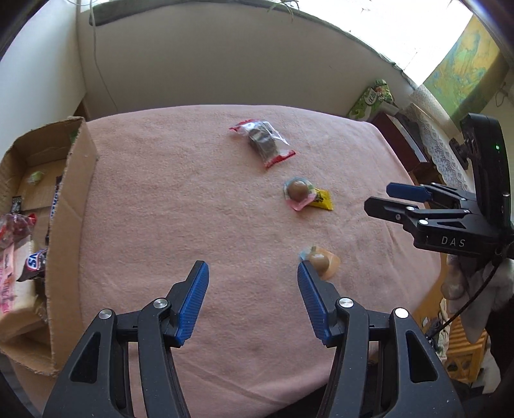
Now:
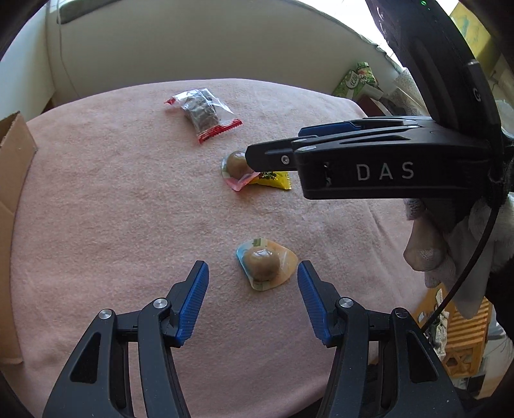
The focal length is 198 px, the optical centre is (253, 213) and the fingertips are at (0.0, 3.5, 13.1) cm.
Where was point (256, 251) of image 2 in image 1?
[314, 255]
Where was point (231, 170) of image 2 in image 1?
[293, 194]
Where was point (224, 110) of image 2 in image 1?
[282, 142]
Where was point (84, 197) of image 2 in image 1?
[171, 209]
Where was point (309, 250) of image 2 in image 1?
[345, 255]
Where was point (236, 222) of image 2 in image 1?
[298, 234]
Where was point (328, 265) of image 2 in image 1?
[357, 266]
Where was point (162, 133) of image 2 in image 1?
[233, 158]
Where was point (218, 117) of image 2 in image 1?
[278, 149]
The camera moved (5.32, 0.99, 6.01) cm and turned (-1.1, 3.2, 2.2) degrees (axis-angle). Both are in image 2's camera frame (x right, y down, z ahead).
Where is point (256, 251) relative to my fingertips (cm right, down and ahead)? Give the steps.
In image 1: (314, 255)
Lens distortion: too large to triangulate
Estimated depth ≈ 14.4 cm
Right of the camera = (x − centre x) × depth ÷ focal length = (256 − 253) × 14.4 ÷ 198 = 0.2 cm
Down from the camera = (y − centre y) × depth ÷ focal length = (251 − 213) × 14.4 ÷ 198 = 2.8 cm
From the fingertips = (right, down, depth) − fingertips = (0.2, 2.8, 14.4) − (0.0, 3.5, 13.1) = (0.2, -0.7, 1.3) cm
If I closed now, would that point be between the fingertips? maybe
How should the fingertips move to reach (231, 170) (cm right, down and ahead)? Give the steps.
In image 1: (293, 194)
Lens distortion: small
Without the rotation = (293, 194) rotated by (1.1, -3.2, -2.2) degrees = (281, 189)
Shift in x = 281 − 231 = 50 px
Pixels from centre = 281 − 253 = 28 px
Depth = (focal length × move right − pixels from centre × move ahead) ÷ shift = (198 × 5.32 − 28 × 6.01) ÷ 50 = (1053.36 − 168.28) ÷ 50 = 885.08 ÷ 50 = 17.7 cm
Right of the camera = (x − centre x) × depth ÷ focal length = (231 − 253) × 17.7 ÷ 198 = -2.0 cm
Down from the camera = (y − centre y) × depth ÷ focal length = (170 − 213) × 17.7 ÷ 198 = -3.8 cm
From the fingertips = (right, down, depth) − fingertips = (-2.0, -3.8, 17.7) − (0.0, 3.5, 13.1) = (-2.0, -7.3, 4.6) cm
If I closed now, would that point be between the fingertips? no
